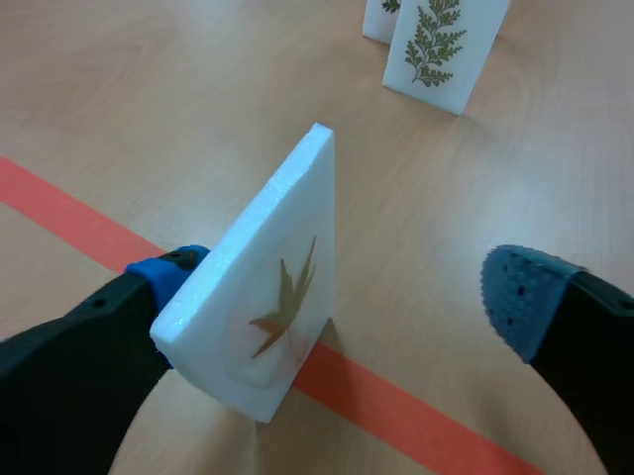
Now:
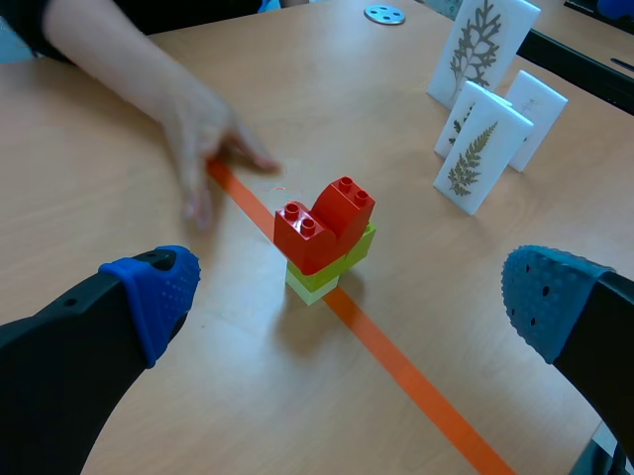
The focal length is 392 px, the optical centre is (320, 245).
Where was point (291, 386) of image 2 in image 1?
out of view
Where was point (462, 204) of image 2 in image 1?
[440, 100]
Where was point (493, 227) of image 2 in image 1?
[500, 122]
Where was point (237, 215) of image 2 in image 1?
[36, 243]
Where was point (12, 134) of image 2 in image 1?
out of view
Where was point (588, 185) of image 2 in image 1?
[589, 29]
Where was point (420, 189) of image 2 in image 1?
[366, 96]
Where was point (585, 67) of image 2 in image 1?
out of view
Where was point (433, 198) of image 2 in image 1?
[391, 104]
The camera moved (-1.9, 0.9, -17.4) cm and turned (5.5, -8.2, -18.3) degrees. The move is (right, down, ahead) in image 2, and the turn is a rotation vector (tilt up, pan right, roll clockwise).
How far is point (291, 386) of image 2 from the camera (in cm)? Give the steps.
Match in image 1: out of view, so can't triangulate
Estimated depth ≈ 27.5 cm
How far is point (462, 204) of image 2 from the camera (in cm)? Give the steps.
Match in image 1: (440, 100)
Lens distortion: small
Without the rotation = (440, 100) rotated by (-5.5, 8.2, 18.3) degrees = (536, 188)
Parallax in x = 536 − 462 = 74 px
Pixels from centre = 536 − 320 = 216 px
Depth = (focal length × move right − pixels from centre × move ahead) / parallax = (392 × (-1.9) − 216 × (-17.4)) / 74 = (-744.8 − (-3758.4)) / 74 = 3013.6 / 74 = 40.7 cm
